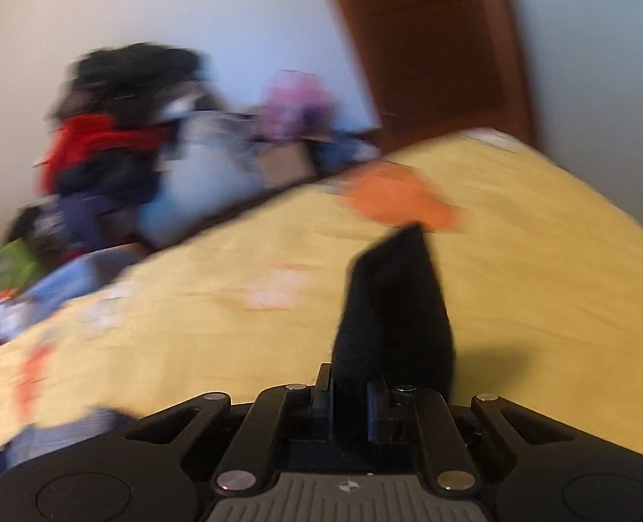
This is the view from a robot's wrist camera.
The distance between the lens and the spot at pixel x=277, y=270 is 0.36 m.
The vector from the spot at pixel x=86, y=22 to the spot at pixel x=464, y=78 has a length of 2.25 m.
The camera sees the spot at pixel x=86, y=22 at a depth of 1.53 m.
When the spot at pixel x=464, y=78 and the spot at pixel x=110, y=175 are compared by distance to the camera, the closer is the spot at pixel x=110, y=175.
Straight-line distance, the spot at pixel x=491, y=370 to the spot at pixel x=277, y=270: 0.23 m.
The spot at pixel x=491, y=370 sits 0.20 m from the camera.
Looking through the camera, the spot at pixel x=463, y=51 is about 1.75 m away.
